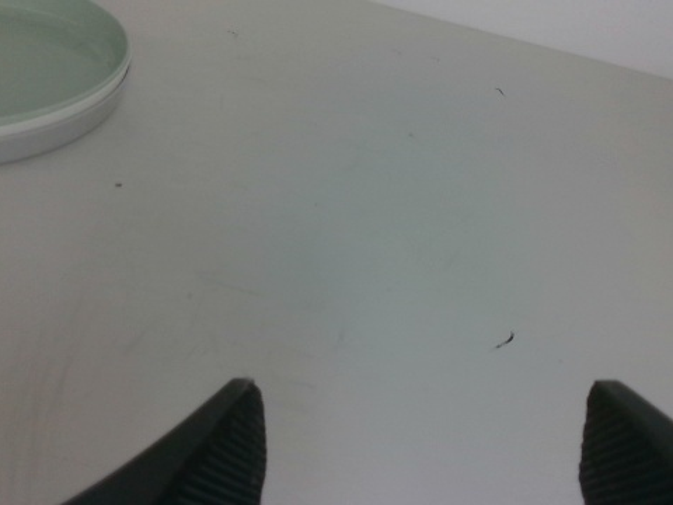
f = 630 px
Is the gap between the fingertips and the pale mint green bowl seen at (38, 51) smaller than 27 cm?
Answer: no
